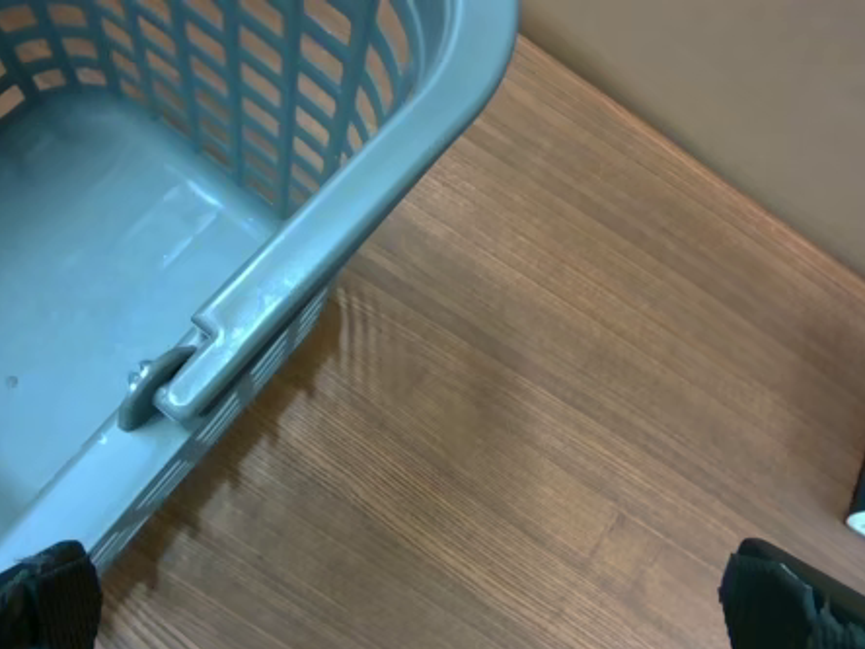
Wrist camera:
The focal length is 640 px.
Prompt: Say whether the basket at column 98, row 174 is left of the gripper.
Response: Yes

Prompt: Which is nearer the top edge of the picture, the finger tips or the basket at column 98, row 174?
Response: The basket at column 98, row 174

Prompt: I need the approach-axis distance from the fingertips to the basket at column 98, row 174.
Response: ~34.2 centimetres

